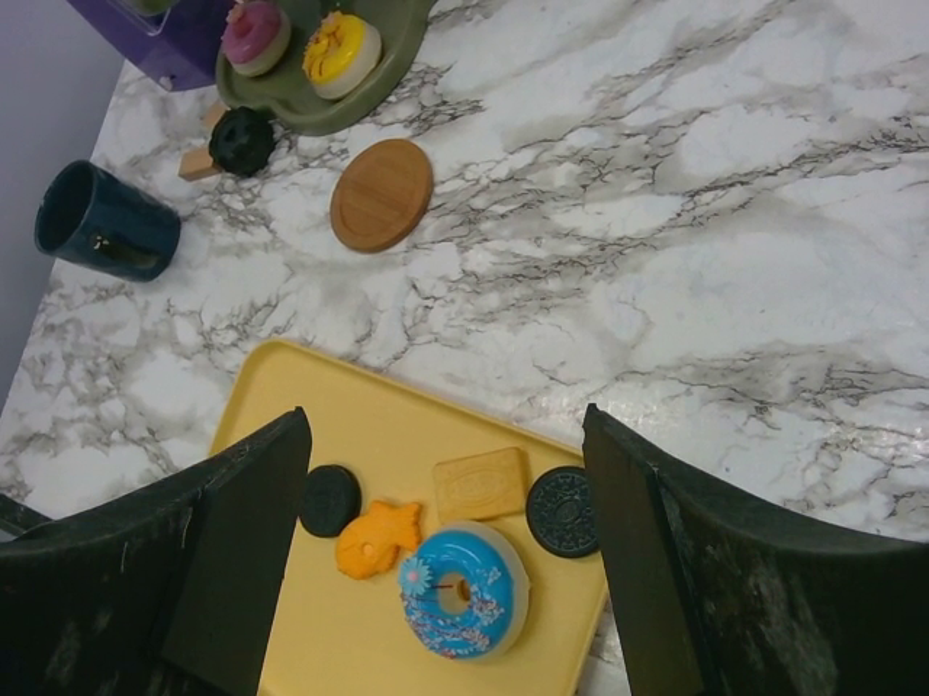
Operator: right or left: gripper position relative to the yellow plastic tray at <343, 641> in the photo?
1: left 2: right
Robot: 2
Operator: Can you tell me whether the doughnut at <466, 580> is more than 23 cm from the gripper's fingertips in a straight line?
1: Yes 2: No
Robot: 2
